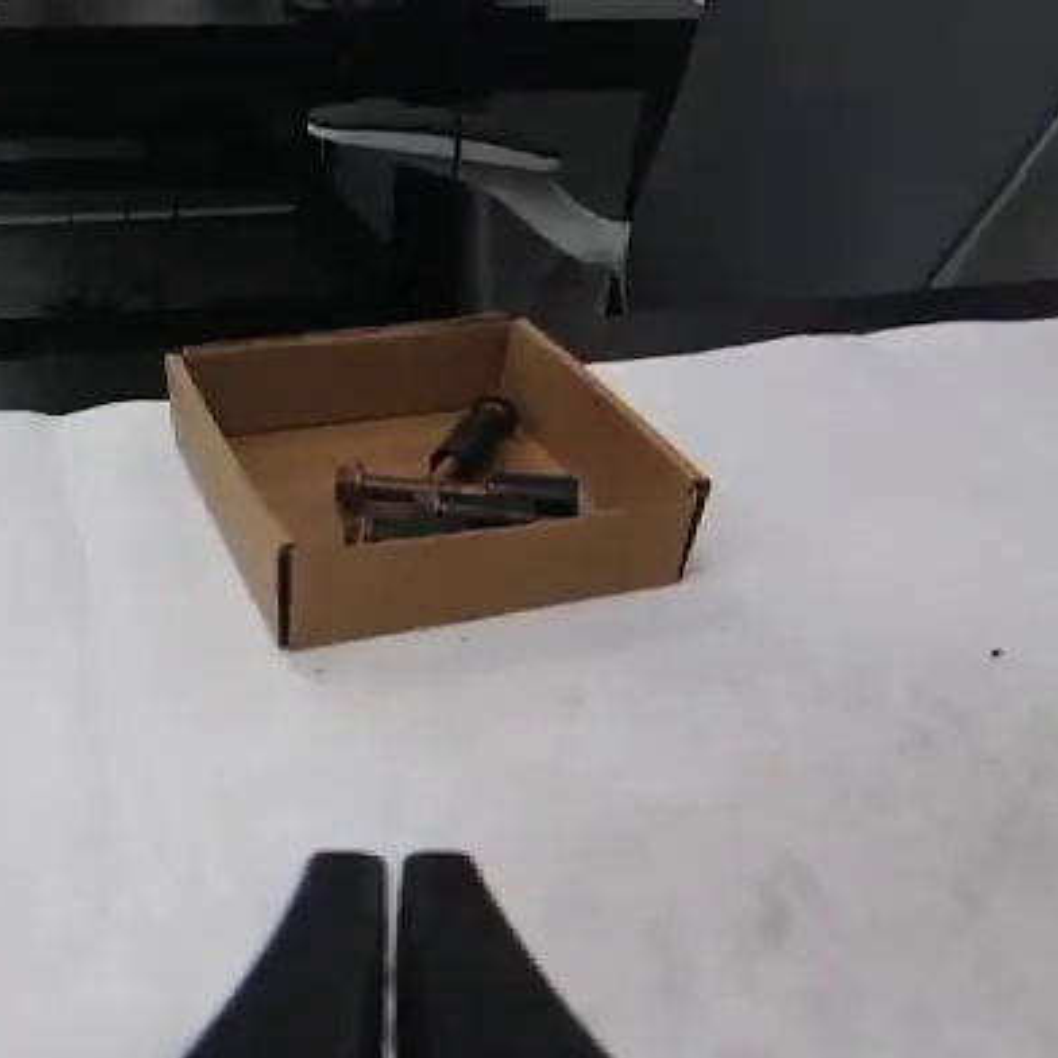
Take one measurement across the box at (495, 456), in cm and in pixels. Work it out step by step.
True span ≈ 16.0 cm
Endpoints: (209, 504), (653, 430)
Span in pixels = √((653 − 209)² + (504 − 430)²) = 450 px
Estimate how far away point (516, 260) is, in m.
1.988
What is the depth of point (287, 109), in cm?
132.1
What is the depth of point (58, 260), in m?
2.668
